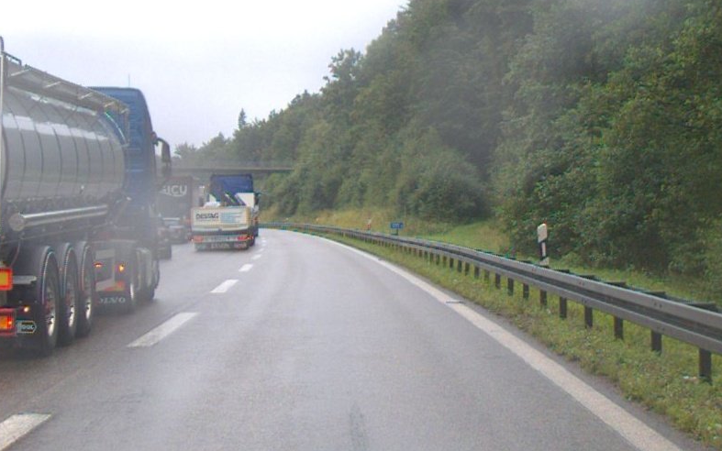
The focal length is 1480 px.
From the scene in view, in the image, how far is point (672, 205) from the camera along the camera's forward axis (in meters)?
38.6

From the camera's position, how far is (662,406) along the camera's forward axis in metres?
11.4

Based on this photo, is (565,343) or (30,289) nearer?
(30,289)

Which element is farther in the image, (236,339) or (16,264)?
(236,339)

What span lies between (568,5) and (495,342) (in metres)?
33.8

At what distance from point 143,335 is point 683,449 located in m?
10.7

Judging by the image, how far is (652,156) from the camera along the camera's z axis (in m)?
40.5

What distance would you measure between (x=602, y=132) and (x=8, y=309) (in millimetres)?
33005

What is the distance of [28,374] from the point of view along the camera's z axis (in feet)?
47.3

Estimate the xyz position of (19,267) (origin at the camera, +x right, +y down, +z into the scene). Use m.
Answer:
(-3.33, 0.39, 14.46)

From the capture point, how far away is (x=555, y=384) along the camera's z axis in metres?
13.3

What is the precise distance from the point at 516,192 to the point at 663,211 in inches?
704

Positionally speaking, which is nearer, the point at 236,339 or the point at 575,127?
the point at 236,339

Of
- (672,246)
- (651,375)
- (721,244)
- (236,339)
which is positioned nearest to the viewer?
(651,375)

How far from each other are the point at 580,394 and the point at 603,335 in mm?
5294

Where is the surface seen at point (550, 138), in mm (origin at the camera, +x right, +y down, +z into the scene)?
(6337, -2768, 49504)

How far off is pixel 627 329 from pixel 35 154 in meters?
6.89

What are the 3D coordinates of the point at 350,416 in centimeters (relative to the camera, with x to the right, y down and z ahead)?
(-8, 136, 1110)

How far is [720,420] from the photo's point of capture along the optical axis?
1012 cm

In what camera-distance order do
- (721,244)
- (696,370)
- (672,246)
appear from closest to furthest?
1. (696,370)
2. (721,244)
3. (672,246)

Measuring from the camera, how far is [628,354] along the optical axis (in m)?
14.4

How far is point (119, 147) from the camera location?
2408 cm

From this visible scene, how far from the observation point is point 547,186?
46.8 m
